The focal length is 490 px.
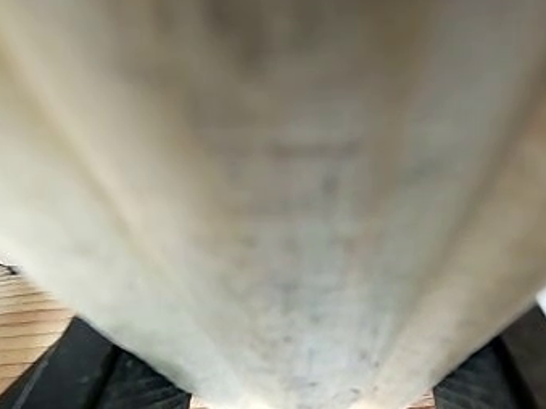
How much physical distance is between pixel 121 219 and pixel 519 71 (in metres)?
0.038

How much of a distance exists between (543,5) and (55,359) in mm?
66

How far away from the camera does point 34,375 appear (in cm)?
6.3

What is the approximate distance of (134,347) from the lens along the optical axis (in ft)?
0.223

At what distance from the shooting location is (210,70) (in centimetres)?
3.7

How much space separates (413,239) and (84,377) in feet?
0.144

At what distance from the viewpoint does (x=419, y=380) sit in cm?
7.4

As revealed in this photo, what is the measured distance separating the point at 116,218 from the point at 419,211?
0.030 metres

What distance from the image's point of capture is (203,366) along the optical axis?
6.9cm

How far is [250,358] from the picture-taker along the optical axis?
65 mm

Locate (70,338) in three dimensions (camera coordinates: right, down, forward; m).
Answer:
(-0.027, 0.018, 0.067)

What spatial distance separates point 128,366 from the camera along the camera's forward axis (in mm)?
66

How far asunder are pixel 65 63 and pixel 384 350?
5.1 cm

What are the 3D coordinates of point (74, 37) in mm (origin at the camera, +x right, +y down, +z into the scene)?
(-15, -12, 37)

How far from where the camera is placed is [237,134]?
0.041 m

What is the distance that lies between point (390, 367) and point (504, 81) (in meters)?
0.045

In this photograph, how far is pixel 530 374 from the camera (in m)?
0.058

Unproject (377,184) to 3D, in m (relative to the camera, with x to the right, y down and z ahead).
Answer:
(0.010, -0.002, 0.044)
